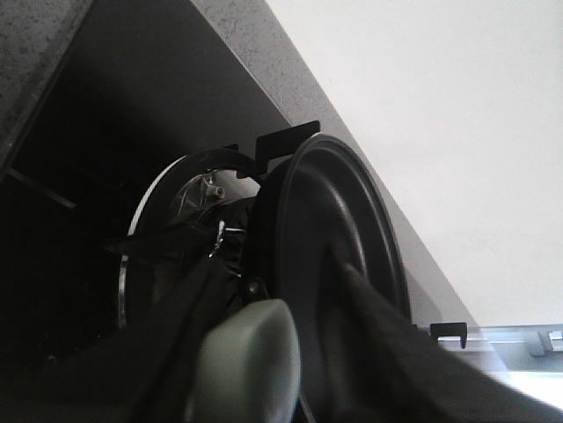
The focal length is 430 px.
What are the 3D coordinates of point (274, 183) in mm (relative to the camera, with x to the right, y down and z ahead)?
(-4, -4, 194)

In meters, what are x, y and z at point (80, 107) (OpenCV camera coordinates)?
(-0.096, -0.040, 0.207)

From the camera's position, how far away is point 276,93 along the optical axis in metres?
0.394

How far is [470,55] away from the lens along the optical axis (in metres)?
0.426

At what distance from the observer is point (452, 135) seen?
0.529 metres

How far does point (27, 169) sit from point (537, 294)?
1022mm

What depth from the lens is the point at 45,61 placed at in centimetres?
19.6

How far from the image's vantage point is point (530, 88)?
0.452 metres

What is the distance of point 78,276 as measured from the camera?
7.44 inches

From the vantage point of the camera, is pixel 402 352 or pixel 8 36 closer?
pixel 402 352

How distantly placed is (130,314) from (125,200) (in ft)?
0.185

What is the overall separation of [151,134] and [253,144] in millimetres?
109

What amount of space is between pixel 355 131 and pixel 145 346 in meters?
0.496

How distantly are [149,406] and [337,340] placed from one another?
0.053 metres

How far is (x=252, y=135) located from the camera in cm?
34.0

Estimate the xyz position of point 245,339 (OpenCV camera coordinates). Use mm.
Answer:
(-8, 32, 94)

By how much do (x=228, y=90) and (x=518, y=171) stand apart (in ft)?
1.436

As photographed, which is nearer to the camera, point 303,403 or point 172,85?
point 303,403

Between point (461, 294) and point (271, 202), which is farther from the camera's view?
point (461, 294)

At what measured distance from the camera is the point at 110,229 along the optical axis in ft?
0.679

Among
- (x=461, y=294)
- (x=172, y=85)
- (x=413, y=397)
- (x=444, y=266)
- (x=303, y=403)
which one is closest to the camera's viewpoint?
(x=413, y=397)

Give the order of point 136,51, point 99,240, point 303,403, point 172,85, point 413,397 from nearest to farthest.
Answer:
point 413,397 < point 303,403 < point 99,240 < point 136,51 < point 172,85

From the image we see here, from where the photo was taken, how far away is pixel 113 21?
0.235m
